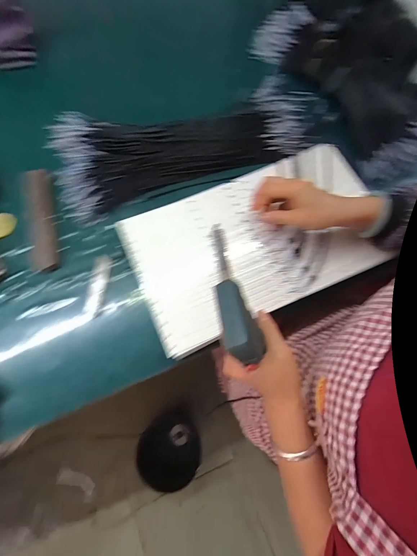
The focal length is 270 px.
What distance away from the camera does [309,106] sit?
55.6 centimetres

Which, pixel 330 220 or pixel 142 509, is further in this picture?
pixel 142 509

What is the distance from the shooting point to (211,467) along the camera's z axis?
0.996 meters

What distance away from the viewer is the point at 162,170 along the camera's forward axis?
501 mm

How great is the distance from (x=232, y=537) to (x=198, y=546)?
0.130 m

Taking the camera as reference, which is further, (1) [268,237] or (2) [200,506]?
(2) [200,506]

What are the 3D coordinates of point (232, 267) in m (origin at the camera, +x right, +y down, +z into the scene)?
(0.038, -0.017, 0.428)

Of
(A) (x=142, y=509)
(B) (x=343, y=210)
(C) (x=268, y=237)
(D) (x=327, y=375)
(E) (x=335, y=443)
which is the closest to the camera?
(E) (x=335, y=443)

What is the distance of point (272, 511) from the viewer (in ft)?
3.384

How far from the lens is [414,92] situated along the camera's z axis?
54.5 centimetres

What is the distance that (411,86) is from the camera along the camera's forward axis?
55.3 centimetres

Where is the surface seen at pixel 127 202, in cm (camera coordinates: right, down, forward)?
(-15.2, -14.0, 49.9)

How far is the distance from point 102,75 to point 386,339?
2.907 ft

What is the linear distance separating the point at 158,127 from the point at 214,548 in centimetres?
136.9

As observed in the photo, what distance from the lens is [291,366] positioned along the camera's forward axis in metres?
0.301

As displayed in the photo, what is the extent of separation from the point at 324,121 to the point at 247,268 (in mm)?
380

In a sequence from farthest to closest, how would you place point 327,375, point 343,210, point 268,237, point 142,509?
point 142,509 → point 268,237 → point 343,210 → point 327,375

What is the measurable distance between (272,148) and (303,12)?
341 mm

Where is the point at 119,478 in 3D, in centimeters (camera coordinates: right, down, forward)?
(-33.2, 74.5, 99.5)

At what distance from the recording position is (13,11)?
1.837ft

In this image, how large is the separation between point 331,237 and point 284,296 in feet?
0.442

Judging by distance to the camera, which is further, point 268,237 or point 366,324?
point 268,237

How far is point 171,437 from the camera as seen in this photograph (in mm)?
966
